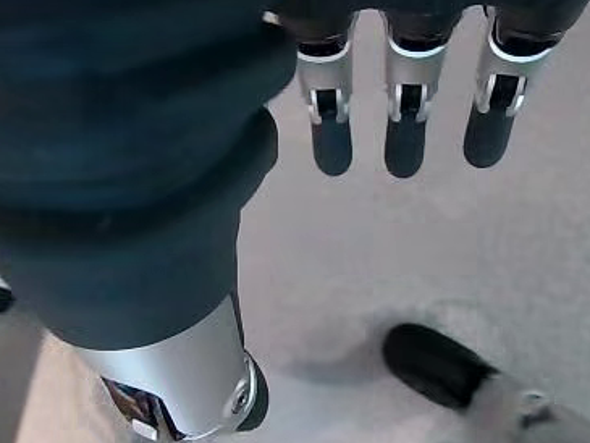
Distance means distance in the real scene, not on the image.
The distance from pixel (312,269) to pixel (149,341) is 0.494 m.
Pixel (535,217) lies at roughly 0.576 m from the camera.
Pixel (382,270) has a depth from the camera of 0.589 m.
